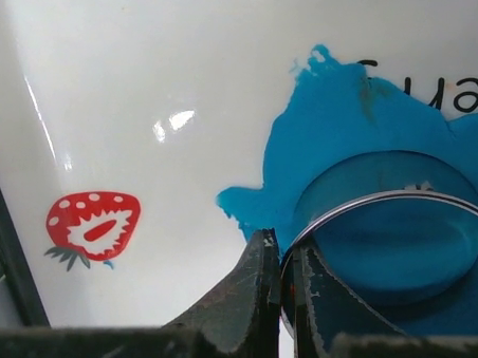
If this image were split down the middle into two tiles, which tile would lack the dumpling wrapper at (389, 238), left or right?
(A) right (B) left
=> B
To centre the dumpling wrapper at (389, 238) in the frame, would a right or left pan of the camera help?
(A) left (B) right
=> B
